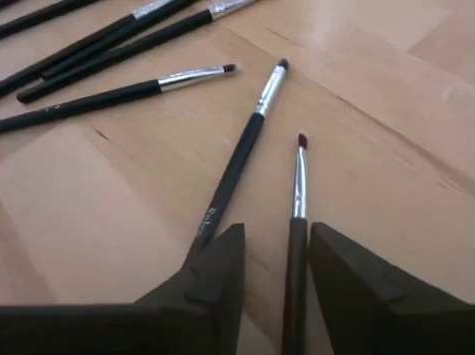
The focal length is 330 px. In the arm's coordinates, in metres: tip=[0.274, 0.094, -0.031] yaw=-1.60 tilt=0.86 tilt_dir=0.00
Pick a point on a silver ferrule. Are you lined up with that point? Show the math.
Silver ferrule: at (299, 205)
Where the gripper would land if it went straight down: (282, 238)
Offset right in the image ≈ 0.005 m
Offset up in the image ≈ 0.007 m
Image right, in the arm's axes = (cos(yaw), sin(yaw)) = (cos(-1.60), sin(-1.60)) = (-0.029, -1.000)
Image up, in the arm's axes = (-sin(yaw), cos(yaw)) = (1.000, -0.029)
Move = offset right × image right + offset up × image up = 0.005 × (-0.029, -1.000) + 0.007 × (1.000, -0.029) = (0.007, -0.005) m
New position = tip + move = (0.274, 0.094) + (0.007, -0.005) = (0.281, 0.089) m
Distance to move = √(0.007² + (-0.005)²) = 0.009 m
Lined up (within 0.02 m)? 0.009 < 0.02, so yes
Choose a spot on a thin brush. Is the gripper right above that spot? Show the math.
Thin brush: at (146, 89)
Where the gripper would land if it went straight down: (282, 238)
Offset right in the image ≈ -0.052 m
Offset up in the image ≈ 0.058 m
Image right, in the arm's axes = (cos(yaw), sin(yaw)) = (cos(-1.60), sin(-1.60)) = (-0.029, -1.000)
Image up, in the arm's axes = (-sin(yaw), cos(yaw)) = (1.000, -0.029)
Move = offset right × image right + offset up × image up = -0.052 × (-0.029, -1.000) + 0.058 × (1.000, -0.029) = (0.060, 0.050) m
New position = tip + move = (0.274, 0.094) + (0.060, 0.050) = (0.334, 0.144) m
Distance to move = √(0.060² + 0.050²) = 0.078 m
Lined up (within 0.02 m)? 0.078 ≥ 0.02, so no
